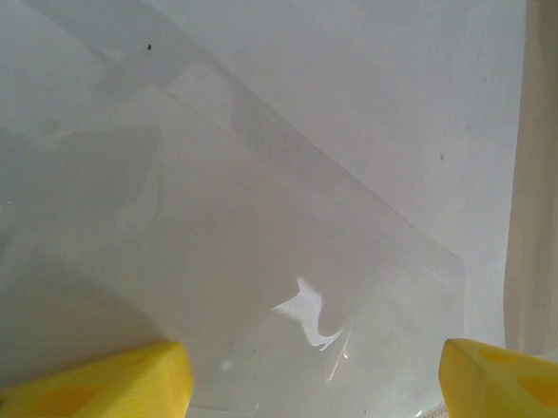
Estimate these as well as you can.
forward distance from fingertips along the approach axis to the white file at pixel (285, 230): 0.9in.
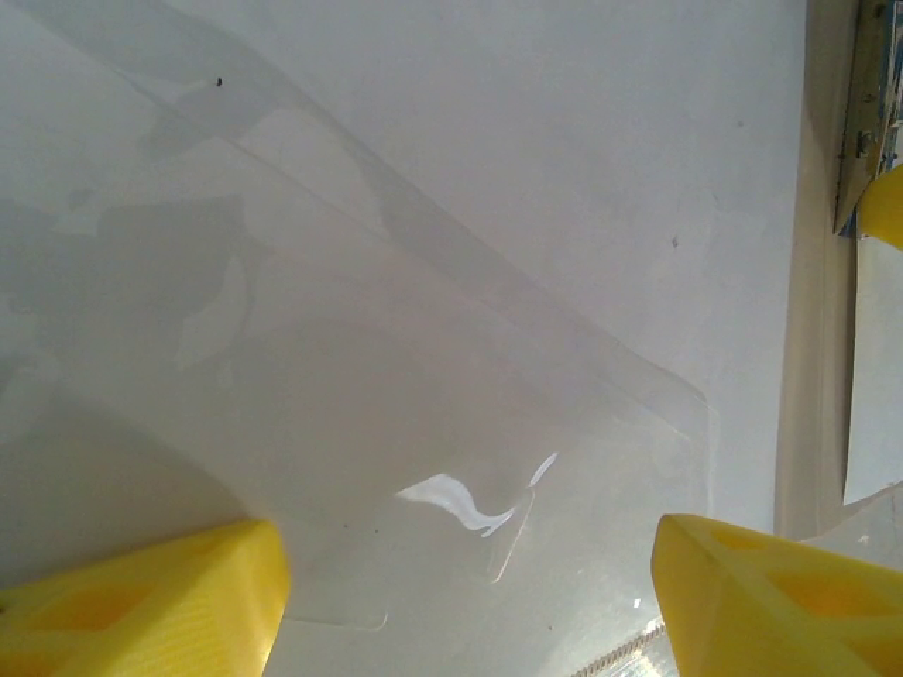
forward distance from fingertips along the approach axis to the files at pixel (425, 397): 0.8in.
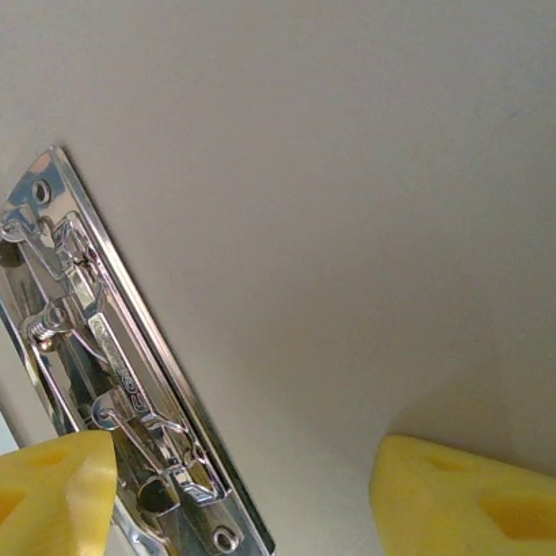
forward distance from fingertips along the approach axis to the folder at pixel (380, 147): 0.4in.
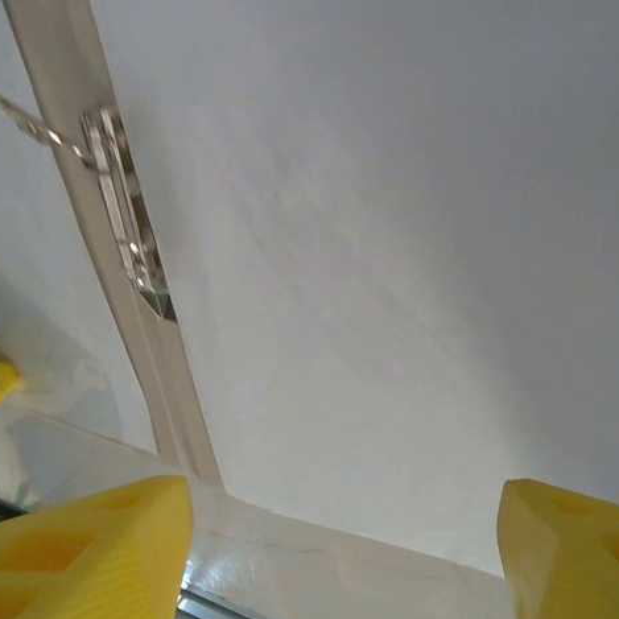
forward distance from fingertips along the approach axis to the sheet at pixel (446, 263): 3.7in.
